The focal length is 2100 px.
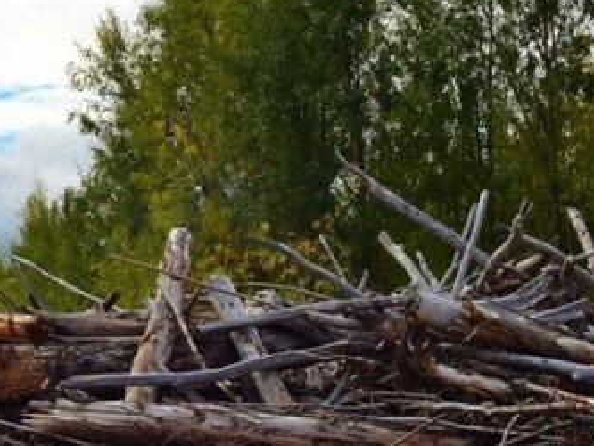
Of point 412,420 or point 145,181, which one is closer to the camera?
point 412,420

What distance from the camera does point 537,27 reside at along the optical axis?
40.7 m

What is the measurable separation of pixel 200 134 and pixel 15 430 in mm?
33217

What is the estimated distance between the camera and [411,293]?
356 inches

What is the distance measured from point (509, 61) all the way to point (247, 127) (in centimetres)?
525

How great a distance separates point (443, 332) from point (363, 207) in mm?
29816

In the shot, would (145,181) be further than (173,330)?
Yes

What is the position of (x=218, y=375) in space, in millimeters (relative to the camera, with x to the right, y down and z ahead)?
(-318, 619, 8552)

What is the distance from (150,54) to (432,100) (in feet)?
25.8

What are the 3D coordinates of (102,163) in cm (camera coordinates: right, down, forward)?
(-440, -135, 4757)

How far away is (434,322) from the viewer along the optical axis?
28.1ft

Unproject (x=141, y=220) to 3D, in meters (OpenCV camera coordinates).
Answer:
(-3.42, -0.06, 46.35)

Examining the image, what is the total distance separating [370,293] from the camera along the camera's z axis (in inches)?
416

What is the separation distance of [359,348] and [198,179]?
3270 cm

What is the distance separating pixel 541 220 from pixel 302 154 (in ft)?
15.0

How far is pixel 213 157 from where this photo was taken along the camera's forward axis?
40.7 m

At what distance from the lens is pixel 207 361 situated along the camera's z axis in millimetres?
9220

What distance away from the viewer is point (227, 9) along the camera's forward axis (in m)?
40.2

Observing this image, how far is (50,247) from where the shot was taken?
163 ft

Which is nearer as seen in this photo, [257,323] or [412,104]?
[257,323]

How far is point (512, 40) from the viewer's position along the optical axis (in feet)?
134
